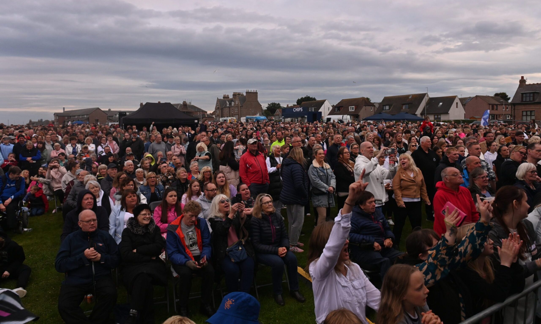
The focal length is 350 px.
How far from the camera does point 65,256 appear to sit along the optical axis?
446cm

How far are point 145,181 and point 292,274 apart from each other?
3.63 m

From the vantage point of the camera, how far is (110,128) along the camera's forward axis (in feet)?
74.4

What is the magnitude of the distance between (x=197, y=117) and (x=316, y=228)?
60.0 ft

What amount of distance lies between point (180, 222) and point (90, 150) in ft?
23.3

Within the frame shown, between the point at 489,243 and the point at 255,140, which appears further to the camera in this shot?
the point at 255,140

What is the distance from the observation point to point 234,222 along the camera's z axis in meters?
4.98

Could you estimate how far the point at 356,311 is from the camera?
2.86m

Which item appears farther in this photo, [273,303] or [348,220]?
[273,303]

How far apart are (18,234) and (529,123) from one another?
37960mm

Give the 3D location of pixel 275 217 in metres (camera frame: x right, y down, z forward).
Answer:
(0.07, 0.81, 5.15)

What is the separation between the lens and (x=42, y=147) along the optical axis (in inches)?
449

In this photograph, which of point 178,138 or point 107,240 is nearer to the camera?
point 107,240

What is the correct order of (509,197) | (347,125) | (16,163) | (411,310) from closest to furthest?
1. (411,310)
2. (509,197)
3. (16,163)
4. (347,125)

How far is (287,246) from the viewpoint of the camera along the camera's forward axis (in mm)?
5105

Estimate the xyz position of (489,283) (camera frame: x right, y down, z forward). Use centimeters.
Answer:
(174, 97, 281)

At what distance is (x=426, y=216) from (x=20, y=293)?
25.7 ft

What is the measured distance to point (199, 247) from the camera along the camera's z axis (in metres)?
4.98

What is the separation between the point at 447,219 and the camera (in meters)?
2.80

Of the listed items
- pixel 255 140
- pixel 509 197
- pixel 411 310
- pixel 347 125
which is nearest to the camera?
pixel 411 310

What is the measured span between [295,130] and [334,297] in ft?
31.7

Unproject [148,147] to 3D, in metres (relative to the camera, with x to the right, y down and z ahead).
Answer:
(-4.21, -0.48, 12.18)

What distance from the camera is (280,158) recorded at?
27.5 ft
